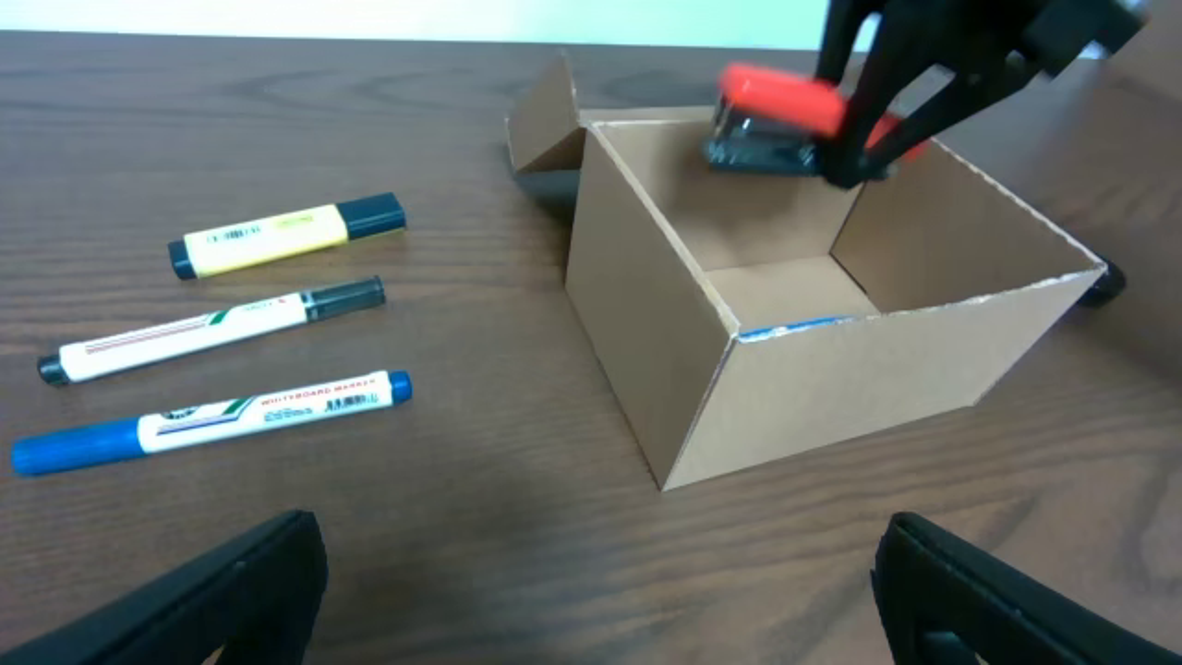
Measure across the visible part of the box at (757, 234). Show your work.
Physical size ≈ 21.6 cm
Edges: (567, 287), (981, 172)
Size in pixels = √((981 - 567)² + (287 - 172)²) = 430 px
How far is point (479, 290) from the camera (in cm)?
32.6
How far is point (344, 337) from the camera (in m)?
0.290
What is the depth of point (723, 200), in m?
0.332
